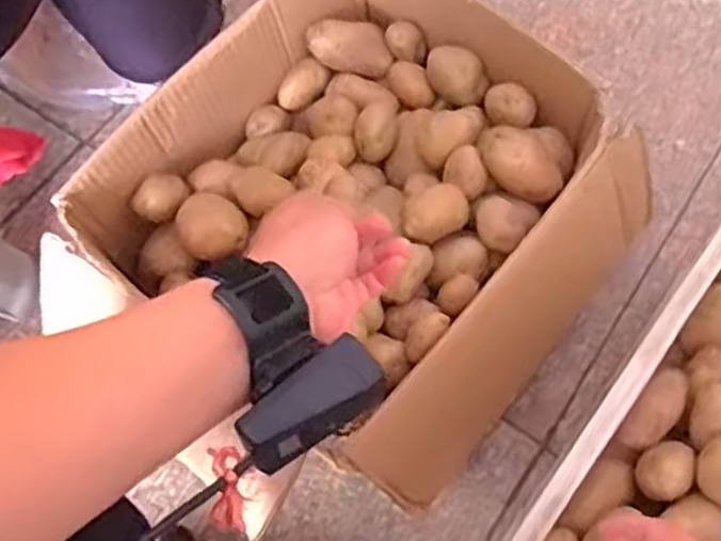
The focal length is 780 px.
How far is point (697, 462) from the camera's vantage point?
54.1cm

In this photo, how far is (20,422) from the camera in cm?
32.8

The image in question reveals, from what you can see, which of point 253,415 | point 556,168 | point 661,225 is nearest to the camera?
point 253,415

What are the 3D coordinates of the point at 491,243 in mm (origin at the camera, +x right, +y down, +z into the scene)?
(115, -24, 664)

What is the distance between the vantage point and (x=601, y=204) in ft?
2.164

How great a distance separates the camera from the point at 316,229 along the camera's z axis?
16.21 inches

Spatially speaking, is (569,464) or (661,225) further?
(661,225)

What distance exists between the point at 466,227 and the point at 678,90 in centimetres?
39.3

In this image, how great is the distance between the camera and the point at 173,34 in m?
0.671

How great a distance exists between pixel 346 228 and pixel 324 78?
41.5 cm

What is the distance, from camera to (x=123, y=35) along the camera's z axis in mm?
632

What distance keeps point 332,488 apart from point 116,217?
0.318m

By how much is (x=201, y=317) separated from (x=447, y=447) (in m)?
0.336

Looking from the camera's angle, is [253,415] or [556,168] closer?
[253,415]

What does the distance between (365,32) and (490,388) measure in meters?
0.373

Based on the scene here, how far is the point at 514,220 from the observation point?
66.3 centimetres

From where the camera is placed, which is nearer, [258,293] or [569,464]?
[258,293]

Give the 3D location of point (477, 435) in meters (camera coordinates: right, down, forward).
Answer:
(0.104, 0.142, 0.674)

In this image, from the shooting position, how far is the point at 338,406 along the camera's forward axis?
37.1 cm

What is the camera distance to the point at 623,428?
568mm

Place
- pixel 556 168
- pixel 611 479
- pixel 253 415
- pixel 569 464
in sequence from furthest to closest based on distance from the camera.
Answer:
pixel 556 168, pixel 611 479, pixel 569 464, pixel 253 415

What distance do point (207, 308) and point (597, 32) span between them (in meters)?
0.733

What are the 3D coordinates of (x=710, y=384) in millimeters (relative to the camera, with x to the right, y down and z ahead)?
(270, 87, 577)
